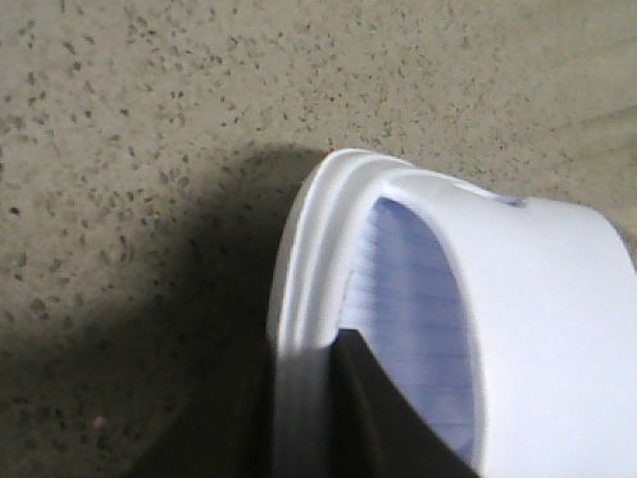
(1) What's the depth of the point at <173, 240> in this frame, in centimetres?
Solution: Approx. 15.0 centimetres
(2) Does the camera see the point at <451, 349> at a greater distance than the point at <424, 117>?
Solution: No
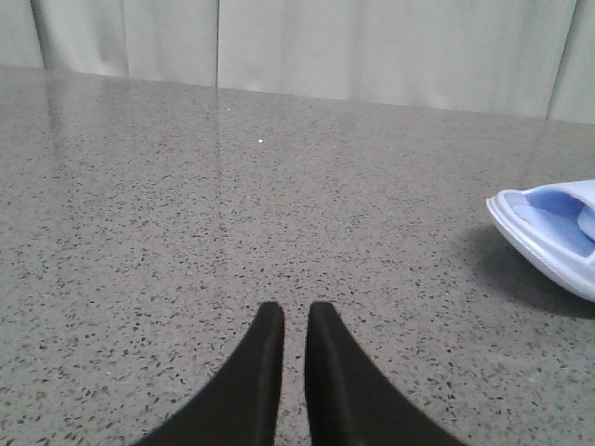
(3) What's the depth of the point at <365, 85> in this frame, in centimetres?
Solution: Approx. 60.7 centimetres
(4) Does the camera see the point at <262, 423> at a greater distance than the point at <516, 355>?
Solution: No
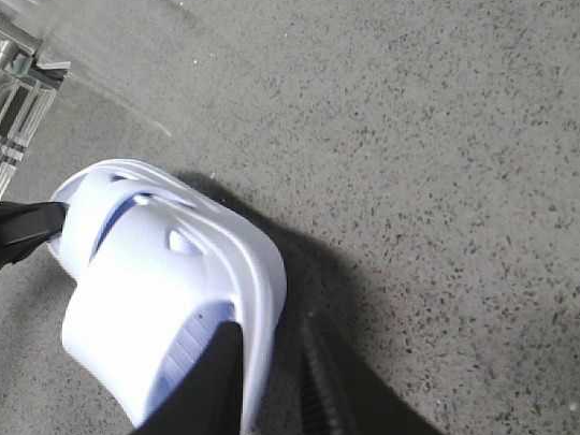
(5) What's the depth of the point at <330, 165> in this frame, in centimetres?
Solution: Approx. 32.9 centimetres
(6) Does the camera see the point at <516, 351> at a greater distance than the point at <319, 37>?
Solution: No
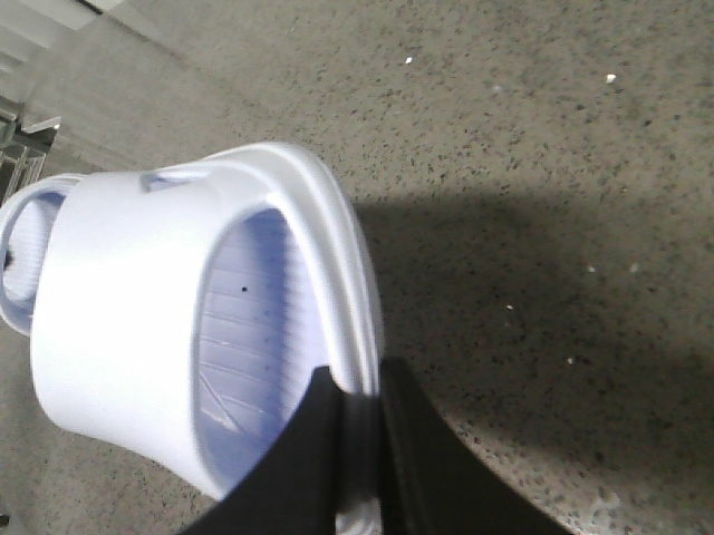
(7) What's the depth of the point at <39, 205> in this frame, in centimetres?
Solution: Approx. 35.9 centimetres
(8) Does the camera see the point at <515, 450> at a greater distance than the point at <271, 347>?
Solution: Yes
